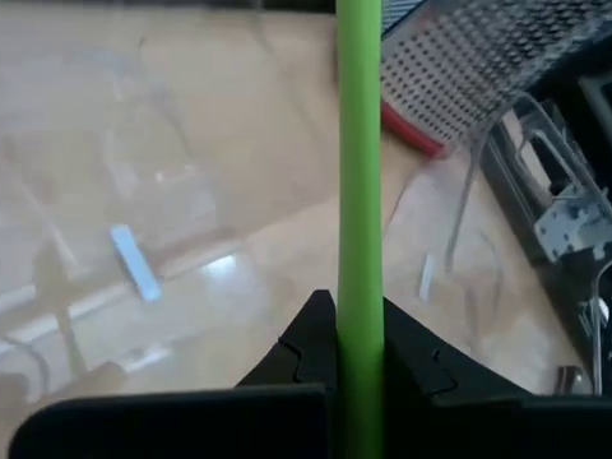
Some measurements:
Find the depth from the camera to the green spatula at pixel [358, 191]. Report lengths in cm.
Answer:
Roughly 7.9 centimeters.
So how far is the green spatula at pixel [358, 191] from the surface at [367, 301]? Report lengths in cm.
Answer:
2.1 centimeters
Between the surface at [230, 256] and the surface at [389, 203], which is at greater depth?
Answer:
The surface at [389, 203] is deeper.
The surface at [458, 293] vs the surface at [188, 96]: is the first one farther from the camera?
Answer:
Yes.
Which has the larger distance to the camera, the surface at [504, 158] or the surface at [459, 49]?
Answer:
That would be the surface at [504, 158].
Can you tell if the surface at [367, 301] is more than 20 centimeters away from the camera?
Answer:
No.
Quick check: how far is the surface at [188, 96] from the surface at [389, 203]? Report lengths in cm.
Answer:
Looks like 17.5 centimeters.
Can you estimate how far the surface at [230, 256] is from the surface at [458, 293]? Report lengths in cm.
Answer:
Somewhere around 21.5 centimeters.
